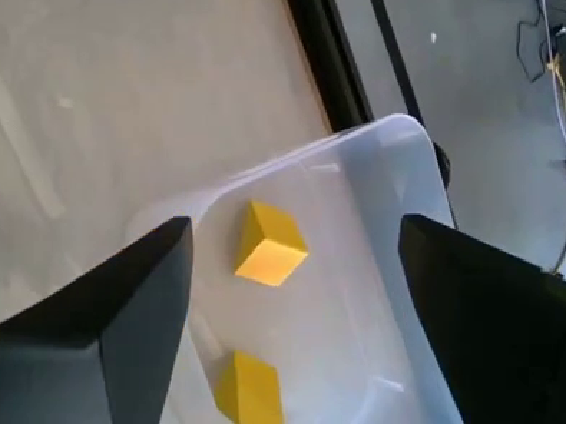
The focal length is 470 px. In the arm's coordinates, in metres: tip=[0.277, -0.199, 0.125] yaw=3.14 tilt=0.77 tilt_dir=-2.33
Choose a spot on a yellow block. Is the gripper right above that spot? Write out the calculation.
Yellow block: at (248, 400)
Going straight down, the gripper lands at: (116, 244)
Error right in the image ~ 0.066 m
Error up in the image ~ -0.076 m
Image right, in the arm's axes = (cos(yaw), sin(yaw)) = (cos(3.14), sin(3.14)) = (-1.000, 0.002)
Image up, in the arm's axes = (-sin(yaw), cos(yaw)) = (-0.002, -1.000)
Move = error right * image right + error up * image up = 0.066 * (-1.000, 0.002) + (-0.076) * (-0.002, -1.000) = (-0.066, 0.076) m
Target = tip + move = (0.277, -0.199) + (-0.066, 0.076) = (0.211, -0.123) m
Length of the move = sqrt((-0.066)**2 + 0.076**2) = 0.101 m
Lined up (within 0.02 m)? 0.101 >= 0.02, so no
